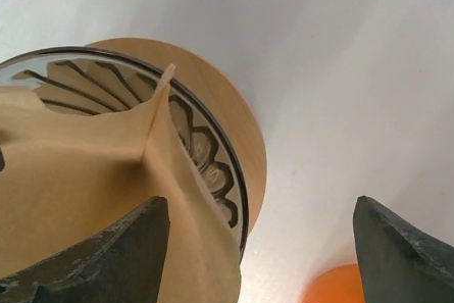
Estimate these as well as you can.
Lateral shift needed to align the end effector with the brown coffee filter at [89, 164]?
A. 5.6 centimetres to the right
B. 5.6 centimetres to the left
B.
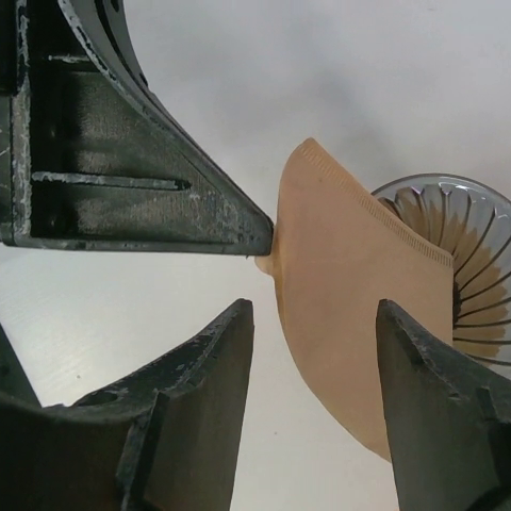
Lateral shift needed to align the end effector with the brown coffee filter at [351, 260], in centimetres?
1.5 centimetres to the right
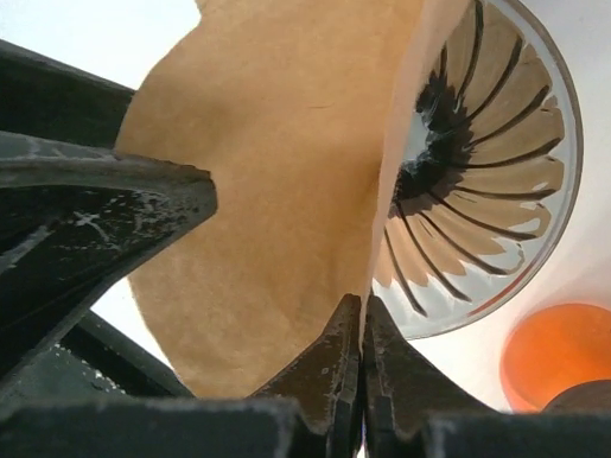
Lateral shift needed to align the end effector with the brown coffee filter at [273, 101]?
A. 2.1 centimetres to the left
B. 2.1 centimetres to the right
A.
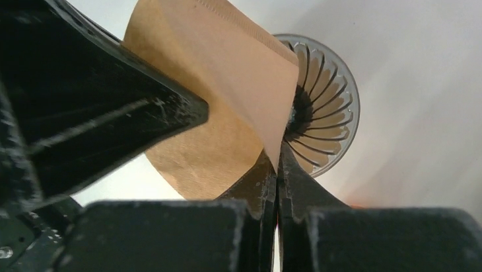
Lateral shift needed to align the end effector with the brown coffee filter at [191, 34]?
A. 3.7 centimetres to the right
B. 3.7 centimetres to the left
B.
